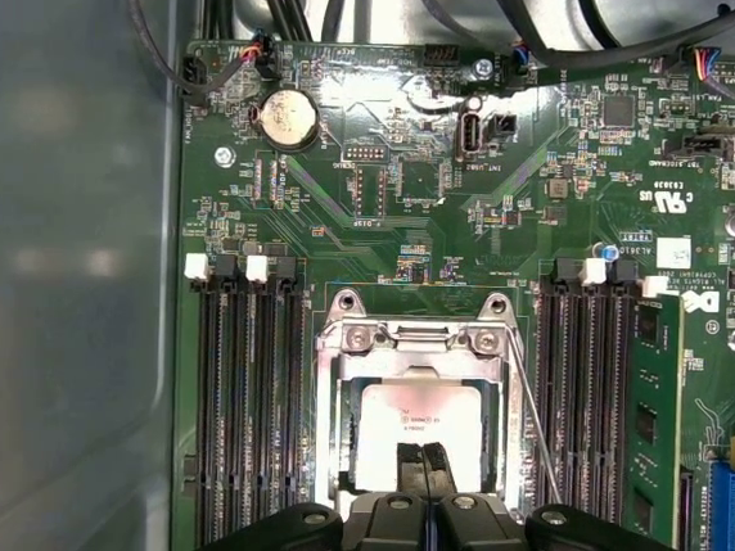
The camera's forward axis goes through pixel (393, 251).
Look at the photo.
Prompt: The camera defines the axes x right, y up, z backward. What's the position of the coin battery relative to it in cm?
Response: (-3.8, 4.7, -18.2)

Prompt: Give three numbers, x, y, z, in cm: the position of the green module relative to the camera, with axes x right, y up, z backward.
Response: (8.6, -5.9, -17.0)

